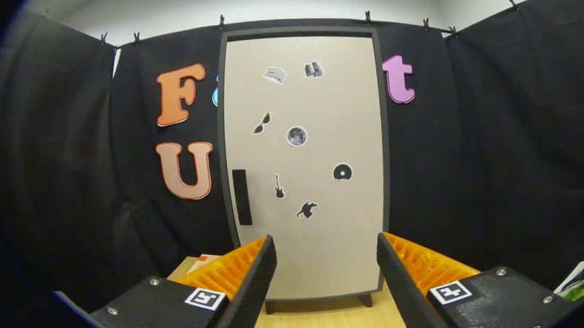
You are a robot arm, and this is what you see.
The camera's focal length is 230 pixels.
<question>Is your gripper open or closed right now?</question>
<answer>It's open.</answer>
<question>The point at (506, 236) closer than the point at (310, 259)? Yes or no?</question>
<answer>no</answer>
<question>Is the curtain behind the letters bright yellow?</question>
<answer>No, it's black.</answer>
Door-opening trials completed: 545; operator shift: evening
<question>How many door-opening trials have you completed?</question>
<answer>I have completed 545 door-opening trials.</answer>
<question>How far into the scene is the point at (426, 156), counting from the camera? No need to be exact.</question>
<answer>approximately 97 cm</answer>
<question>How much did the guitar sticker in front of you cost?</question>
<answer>I can't tell what the guitar sticker cost from a photo.</answer>
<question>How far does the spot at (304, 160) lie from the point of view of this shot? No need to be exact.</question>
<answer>approximately 44 cm</answer>
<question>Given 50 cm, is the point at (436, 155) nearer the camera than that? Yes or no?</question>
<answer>no</answer>
